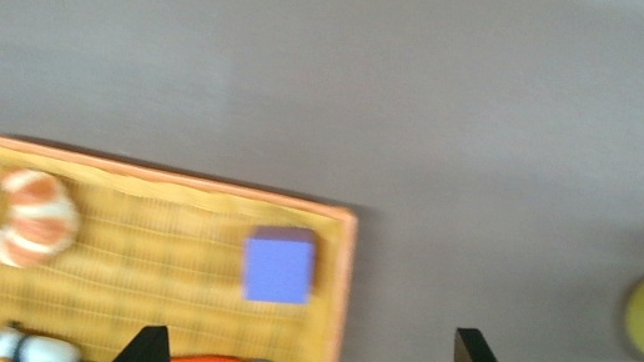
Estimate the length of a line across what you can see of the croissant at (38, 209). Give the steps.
Physical size: about 9.5 cm
Opposite edges: (18, 266), (51, 175)
Apparent size = sqrt((51 - 18)^2 + (266 - 175)^2) = 97 px
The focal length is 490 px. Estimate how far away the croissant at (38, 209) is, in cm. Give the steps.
Distance = focal length * physical size / apparent size = 490 * 9.5 / 97 = 48.0 cm
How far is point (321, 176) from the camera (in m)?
0.515
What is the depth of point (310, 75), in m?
0.506
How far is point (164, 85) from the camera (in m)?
0.502
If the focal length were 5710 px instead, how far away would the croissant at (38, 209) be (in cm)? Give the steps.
Distance = focal length * physical size / apparent size = 5710 * 9.5 / 97 = 559.2 cm
